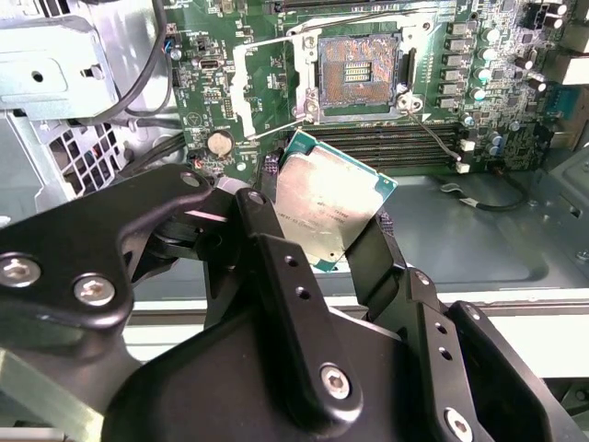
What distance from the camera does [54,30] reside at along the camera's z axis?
188mm

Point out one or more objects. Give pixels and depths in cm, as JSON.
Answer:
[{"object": "chip", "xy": [327, 207], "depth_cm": 15.0}, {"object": "socket", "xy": [361, 75], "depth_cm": 27.2}]

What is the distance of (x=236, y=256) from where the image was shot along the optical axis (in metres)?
0.110

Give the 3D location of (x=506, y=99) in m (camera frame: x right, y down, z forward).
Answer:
(0.167, -0.093, 0.283)

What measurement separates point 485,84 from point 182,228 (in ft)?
0.878

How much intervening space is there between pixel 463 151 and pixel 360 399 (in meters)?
0.274

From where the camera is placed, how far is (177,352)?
6.5cm

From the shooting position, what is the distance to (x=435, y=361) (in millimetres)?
82

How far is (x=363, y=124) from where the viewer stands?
0.972ft

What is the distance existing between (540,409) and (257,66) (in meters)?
0.261

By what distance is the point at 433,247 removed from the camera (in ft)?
0.821

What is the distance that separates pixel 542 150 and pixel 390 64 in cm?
14.9

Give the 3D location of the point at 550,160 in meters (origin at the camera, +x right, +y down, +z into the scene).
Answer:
(0.206, -0.046, 0.288)

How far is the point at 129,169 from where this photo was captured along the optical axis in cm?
32.4

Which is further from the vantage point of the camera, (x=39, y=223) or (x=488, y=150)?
(x=488, y=150)

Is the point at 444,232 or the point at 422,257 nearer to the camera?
the point at 422,257

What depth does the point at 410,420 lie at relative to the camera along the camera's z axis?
0.071 m

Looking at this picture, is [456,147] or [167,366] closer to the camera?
[167,366]
